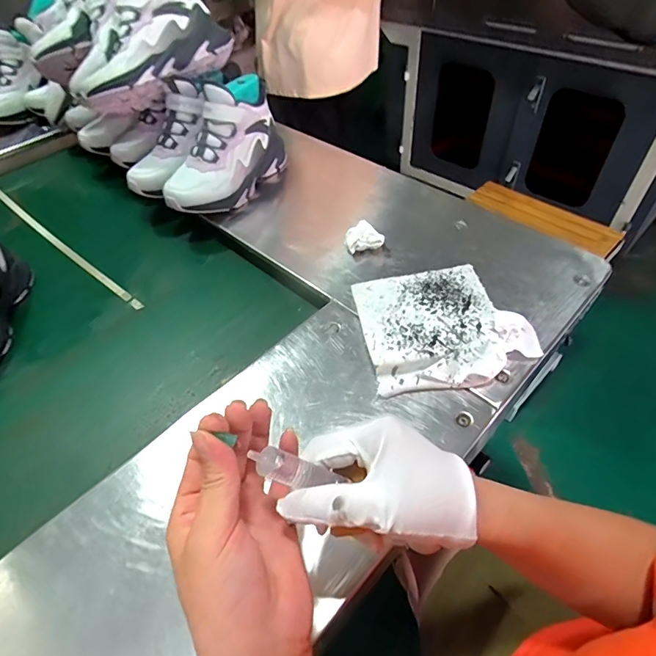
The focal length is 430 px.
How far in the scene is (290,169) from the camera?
78.9 cm

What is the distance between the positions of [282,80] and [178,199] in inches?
22.56

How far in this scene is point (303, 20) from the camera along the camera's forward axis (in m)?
0.942

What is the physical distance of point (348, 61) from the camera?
41.20 inches

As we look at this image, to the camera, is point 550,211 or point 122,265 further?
point 550,211

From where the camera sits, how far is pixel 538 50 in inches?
53.50

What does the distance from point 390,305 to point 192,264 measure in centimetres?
32.4

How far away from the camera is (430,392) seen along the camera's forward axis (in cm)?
45.2

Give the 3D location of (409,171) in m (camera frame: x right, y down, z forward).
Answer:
(0.375, -0.719, 1.980)

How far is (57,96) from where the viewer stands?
0.859m

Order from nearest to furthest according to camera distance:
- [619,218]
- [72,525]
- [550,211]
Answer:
[72,525], [550,211], [619,218]

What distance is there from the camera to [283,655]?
212 mm

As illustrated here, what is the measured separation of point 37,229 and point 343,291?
57.1cm

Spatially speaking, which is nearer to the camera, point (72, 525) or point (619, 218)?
point (72, 525)

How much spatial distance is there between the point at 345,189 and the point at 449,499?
590 millimetres

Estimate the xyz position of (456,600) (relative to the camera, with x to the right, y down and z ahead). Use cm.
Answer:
(15.2, 32.4, 51.2)

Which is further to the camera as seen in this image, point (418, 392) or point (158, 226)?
point (158, 226)

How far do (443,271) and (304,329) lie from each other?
0.193 meters

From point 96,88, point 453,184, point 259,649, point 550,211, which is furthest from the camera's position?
point 453,184

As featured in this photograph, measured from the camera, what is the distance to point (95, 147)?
0.780m

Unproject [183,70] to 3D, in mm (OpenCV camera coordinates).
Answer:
(-226, -405, 677)

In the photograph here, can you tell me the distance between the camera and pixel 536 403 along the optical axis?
1359mm

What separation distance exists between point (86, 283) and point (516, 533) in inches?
25.14
